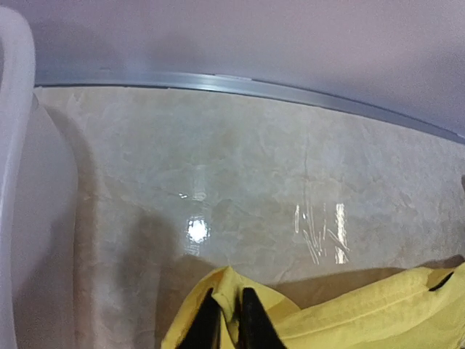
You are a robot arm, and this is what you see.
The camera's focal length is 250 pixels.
<question>Which way, up or down in its own camera frame, should the end effector shift to point directly at the metal rail at <240, 83>?</question>
<answer>Up, in the camera frame.</answer>
<question>Tell me the sideways offset of the metal rail at <240, 83> relative to the end effector. [meters]</question>
<answer>0.009 meters to the right, roughly.</answer>
